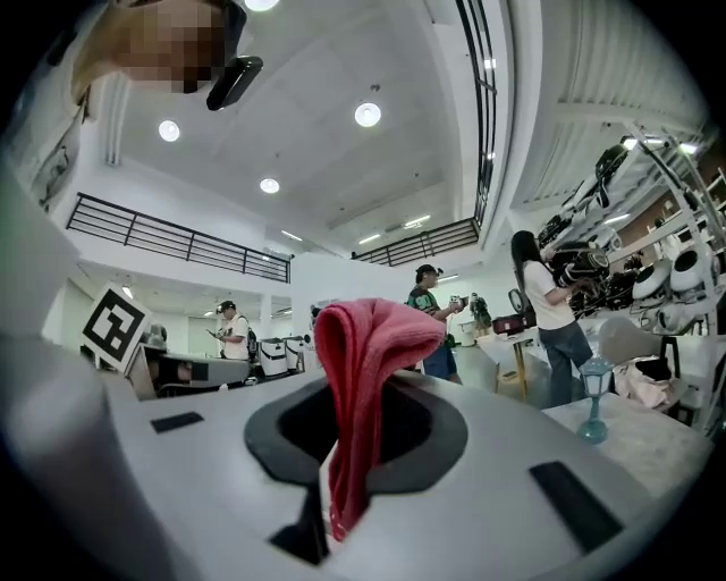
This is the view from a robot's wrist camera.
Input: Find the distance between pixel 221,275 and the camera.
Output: 329.4 centimetres.
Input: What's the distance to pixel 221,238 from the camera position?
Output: 349.8 centimetres.
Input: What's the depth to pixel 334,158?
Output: 397.1 centimetres.
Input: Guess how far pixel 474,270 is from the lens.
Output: 439.0 centimetres.
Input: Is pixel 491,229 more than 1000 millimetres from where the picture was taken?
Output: Yes.
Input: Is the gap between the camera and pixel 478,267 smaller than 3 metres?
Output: No.
